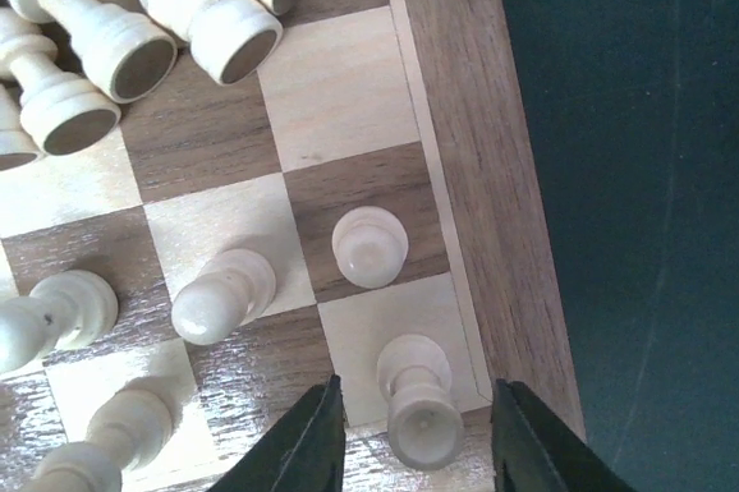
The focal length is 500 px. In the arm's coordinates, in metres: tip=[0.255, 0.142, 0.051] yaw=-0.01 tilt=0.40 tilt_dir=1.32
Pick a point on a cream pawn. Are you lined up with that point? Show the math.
Cream pawn: pixel (423, 403)
Where the gripper would land: (418, 409)
Offset right in the image ≈ -0.001 m
Offset up in the image ≈ 0.006 m
Image right, in the arm's axes = (cos(yaw), sin(yaw)) = (cos(-0.01), sin(-0.01)) = (1.000, -0.010)
Image up, in the arm's axes = (-sin(yaw), cos(yaw)) = (0.010, 1.000)
Move = offset right · image right + offset up · image up = -0.001 · (1.000, -0.010) + 0.006 · (0.010, 1.000) = (-0.001, 0.006) m
Goal = tip + move = (0.255, 0.142) + (-0.001, 0.006) = (0.254, 0.148) m
Distance to move = √((-0.001)² + 0.006²) = 0.006 m
Lined up (within 0.02 m)? 0.006 < 0.02, so yes
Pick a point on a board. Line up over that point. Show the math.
Board: pixel (473, 119)
Where the gripper would land: (418, 409)
Offset right in the image ≈ 0.013 m
Offset up in the image ≈ 0.057 m
Image right, in the arm's axes = (cos(yaw), sin(yaw)) = (cos(-0.01), sin(-0.01)) = (1.000, -0.010)
Image up, in the arm's axes = (-sin(yaw), cos(yaw)) = (0.010, 1.000)
Move = offset right · image right + offset up · image up = 0.013 · (1.000, -0.010) + 0.057 · (0.010, 1.000) = (0.014, 0.057) m
Goal = tip + move = (0.255, 0.142) + (0.014, 0.057) = (0.269, 0.199) m
Distance to move = √(0.014² + 0.057²) = 0.059 m
Lined up before the move (within 0.02 m)? 0.059 ≥ 0.02, so no
